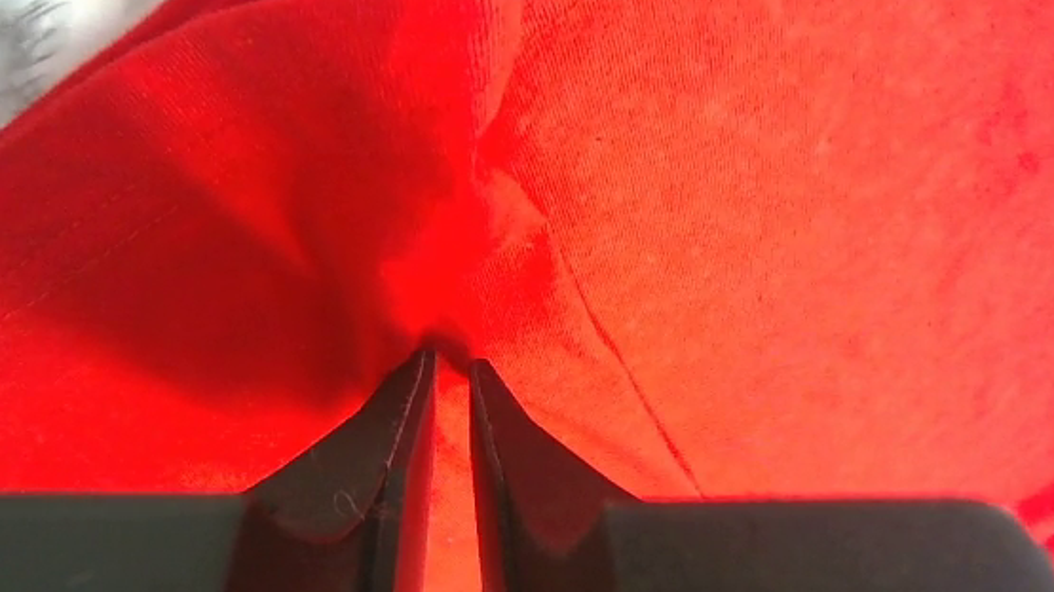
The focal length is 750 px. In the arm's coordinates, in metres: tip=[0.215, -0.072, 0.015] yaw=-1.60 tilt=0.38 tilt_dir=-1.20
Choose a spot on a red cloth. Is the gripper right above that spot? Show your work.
Red cloth: pixel (692, 131)
Where the gripper would land: (445, 371)
Gap right in the image ≈ 0.047 m
Gap up in the image ≈ 0.044 m
Image right, in the arm's axes = (cos(yaw), sin(yaw)) = (cos(-1.60), sin(-1.60)) = (-0.029, -1.000)
Image up, in the arm's axes = (-sin(yaw), cos(yaw)) = (1.000, -0.029)
Move = gap right × image right + gap up × image up = 0.047 × (-0.029, -1.000) + 0.044 × (1.000, -0.029) = (0.043, -0.048) m
Goal = tip + move = (0.215, -0.072) + (0.043, -0.048) = (0.258, -0.120) m
Length of the move = √(0.043² + (-0.048)²) = 0.064 m
Lined up (within 0.02 m)? 0.064 ≥ 0.02, so no
